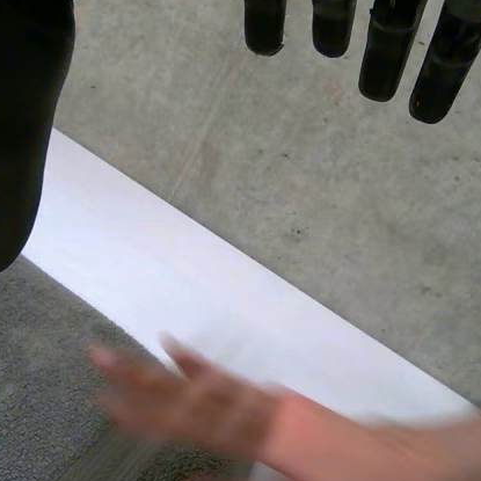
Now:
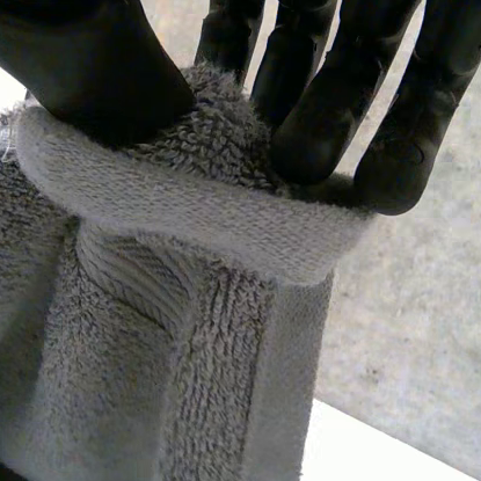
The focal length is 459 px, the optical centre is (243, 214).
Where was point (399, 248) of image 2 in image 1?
[344, 116]
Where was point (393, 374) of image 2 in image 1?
[315, 236]
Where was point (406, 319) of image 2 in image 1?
[337, 186]
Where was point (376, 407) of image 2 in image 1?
[293, 263]
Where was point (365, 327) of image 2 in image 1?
[298, 189]
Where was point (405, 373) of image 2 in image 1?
[325, 237]
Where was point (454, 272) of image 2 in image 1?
[392, 148]
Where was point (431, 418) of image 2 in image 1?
[341, 280]
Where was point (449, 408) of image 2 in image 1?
[358, 272]
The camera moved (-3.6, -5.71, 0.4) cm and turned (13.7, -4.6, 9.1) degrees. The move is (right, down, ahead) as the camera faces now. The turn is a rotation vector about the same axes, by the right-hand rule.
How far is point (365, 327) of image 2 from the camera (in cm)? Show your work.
Same point in image 1: (298, 189)
Lens distortion: small
Without the rotation = (298, 189) rotated by (-13.7, 4.6, -9.1) degrees = (341, 288)
Parallax in y = 288 - 327 = -39 px
Pixels from centre = 288 - 214 = 74 px
Depth = (focal length * move down - pixels from centre * move ahead) / parallax = (459 * (-5.71) - 74 * 0.4) / (-39) = (-2620.89 - 29.6) / (-39) = -2650.49 / (-39) = 68.0 cm
